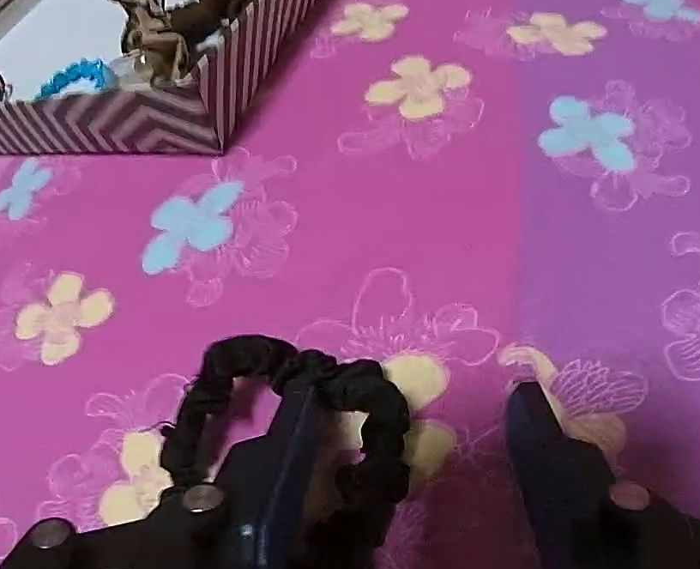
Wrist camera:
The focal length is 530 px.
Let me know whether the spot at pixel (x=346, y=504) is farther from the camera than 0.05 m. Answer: Yes.
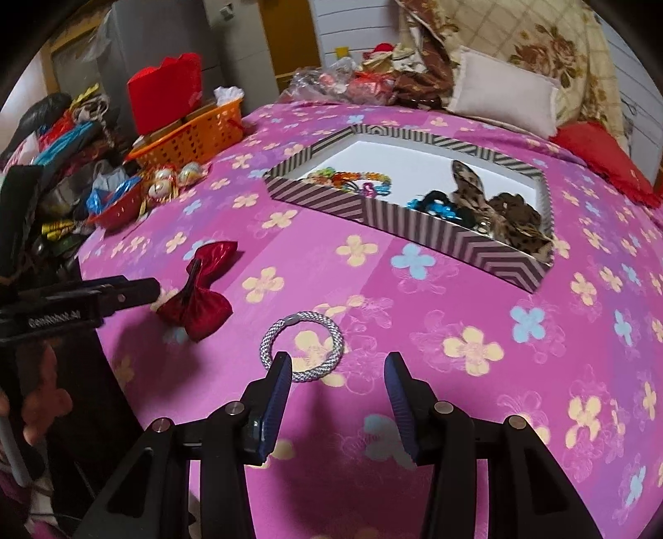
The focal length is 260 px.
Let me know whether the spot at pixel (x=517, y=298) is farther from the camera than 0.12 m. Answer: Yes.
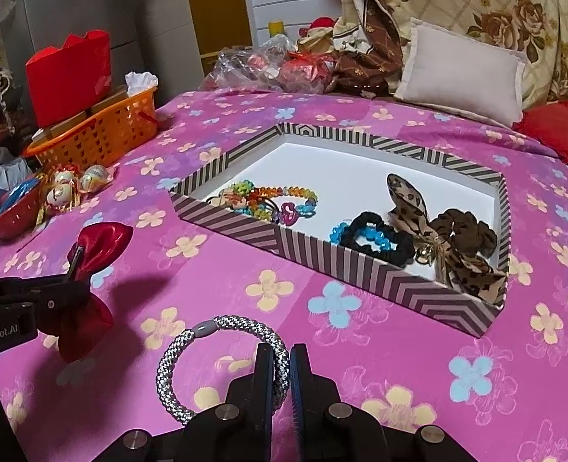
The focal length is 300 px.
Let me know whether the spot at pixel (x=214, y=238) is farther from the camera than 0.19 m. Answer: Yes.
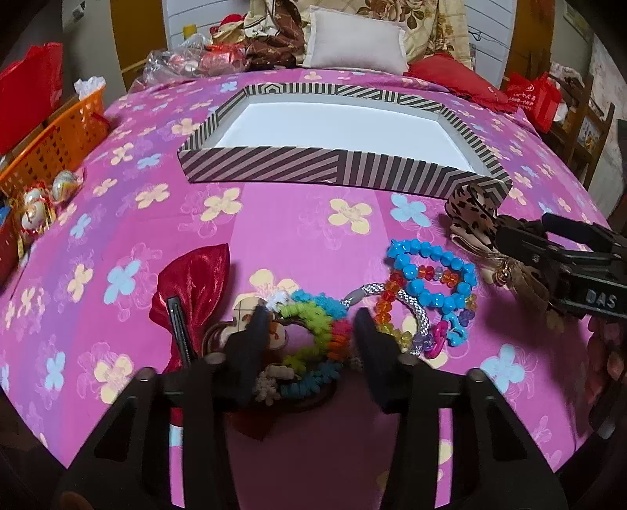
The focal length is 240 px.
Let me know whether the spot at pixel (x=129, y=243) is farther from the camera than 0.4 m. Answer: No.
